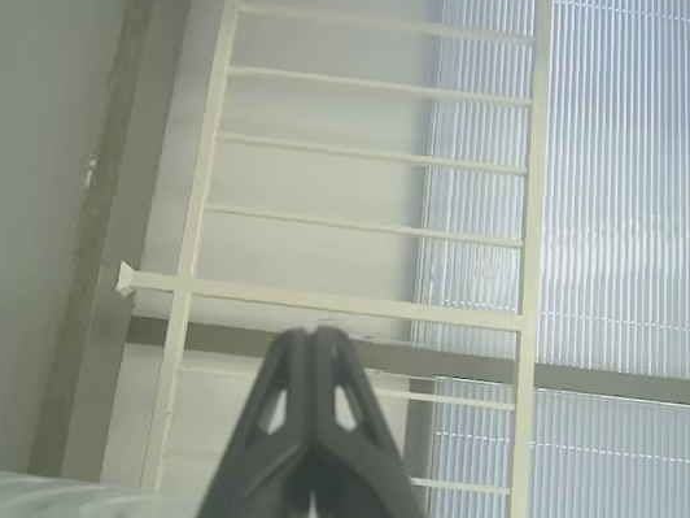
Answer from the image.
The camera is separated from the spot at pixel 86,353 by 1.11 m.
The camera is separated from the white railing @ 354,169 by 1.37 m.
The camera is separated from the spot at pixel 431,387 by 1.27 m.
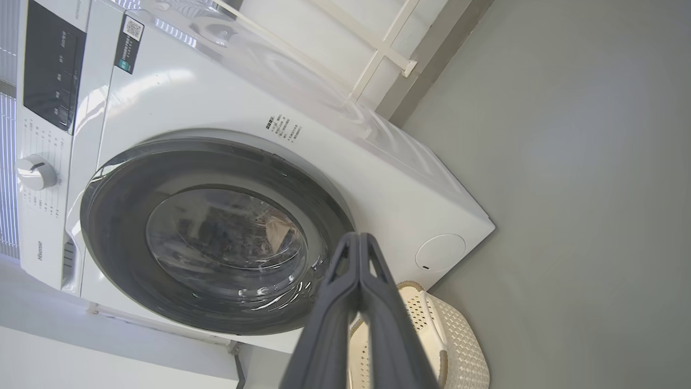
The camera is separated from the spot at pixel 428,143 by 0.94 m.
The camera is separated from the spot at pixel 569,77 by 0.55 m.
The camera is separated from the spot at pixel 368,76 by 1.07 m.
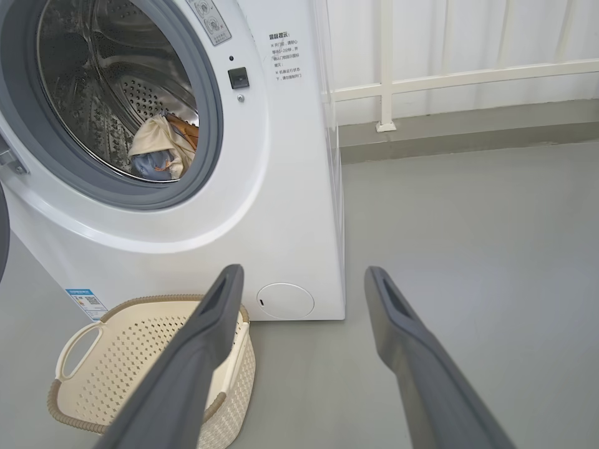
The camera is separated from the grey kerb @ 488,124 by 1.11 m.
The camera is separated from the white railing @ 488,73 by 1.04 m.
The camera is separated from the spot at pixel 516,247 by 0.67 m.
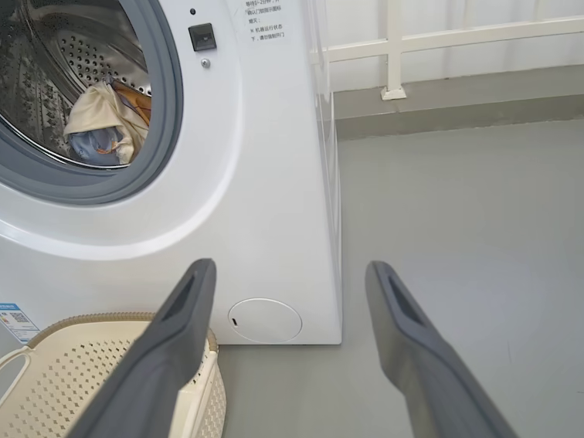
The camera is separated from the railing @ 517,27 by 1.02 m.
The camera is separated from the spot at pixel 7,4 by 0.55 m.
The camera is separated from the spot at pixel 397,149 by 1.04 m.
